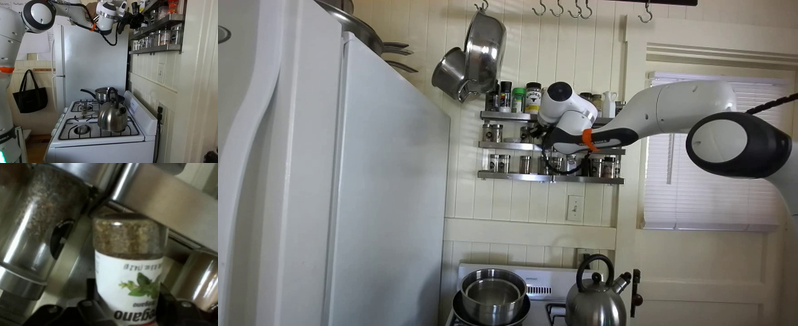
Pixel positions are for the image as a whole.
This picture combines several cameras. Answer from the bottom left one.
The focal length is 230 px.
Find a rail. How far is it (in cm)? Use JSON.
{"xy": [205, 219], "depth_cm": 12.2}
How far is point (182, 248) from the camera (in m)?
0.197
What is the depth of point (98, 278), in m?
0.142
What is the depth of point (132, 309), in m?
0.134
